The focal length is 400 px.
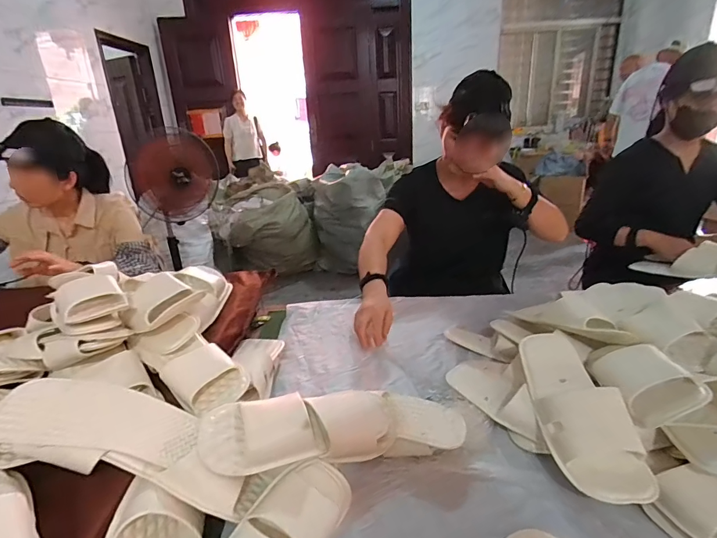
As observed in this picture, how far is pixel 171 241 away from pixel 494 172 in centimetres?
196.1

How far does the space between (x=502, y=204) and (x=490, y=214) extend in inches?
2.68

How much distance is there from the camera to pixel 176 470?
49.9 cm

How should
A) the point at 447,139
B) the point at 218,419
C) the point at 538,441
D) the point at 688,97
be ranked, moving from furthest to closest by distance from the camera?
the point at 688,97 → the point at 447,139 → the point at 538,441 → the point at 218,419

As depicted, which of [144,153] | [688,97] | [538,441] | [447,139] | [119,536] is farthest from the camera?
[144,153]

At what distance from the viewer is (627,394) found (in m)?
0.65

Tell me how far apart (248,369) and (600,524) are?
0.55 m

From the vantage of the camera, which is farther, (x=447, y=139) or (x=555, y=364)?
(x=447, y=139)

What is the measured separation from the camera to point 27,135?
1.09m

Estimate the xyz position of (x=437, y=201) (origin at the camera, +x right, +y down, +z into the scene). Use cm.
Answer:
(26.9, -23.1, 136.5)

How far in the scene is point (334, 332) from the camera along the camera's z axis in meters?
1.00

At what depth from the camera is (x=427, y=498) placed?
559mm

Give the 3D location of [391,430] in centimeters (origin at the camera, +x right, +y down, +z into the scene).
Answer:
(5.1, 24.8, 61.2)

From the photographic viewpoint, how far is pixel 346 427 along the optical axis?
0.60m

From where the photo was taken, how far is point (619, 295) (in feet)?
2.71

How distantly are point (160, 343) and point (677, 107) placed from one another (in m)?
1.81

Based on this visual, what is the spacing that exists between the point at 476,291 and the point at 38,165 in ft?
4.73

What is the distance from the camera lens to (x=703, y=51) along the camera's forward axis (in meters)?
1.27

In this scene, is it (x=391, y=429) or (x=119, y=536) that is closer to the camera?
(x=119, y=536)

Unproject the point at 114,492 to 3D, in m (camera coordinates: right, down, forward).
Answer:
(-0.287, 0.263, 0.470)

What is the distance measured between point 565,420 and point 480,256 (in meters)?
0.90

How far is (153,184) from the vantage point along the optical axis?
2.34m

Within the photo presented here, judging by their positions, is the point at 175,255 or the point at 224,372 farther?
the point at 175,255
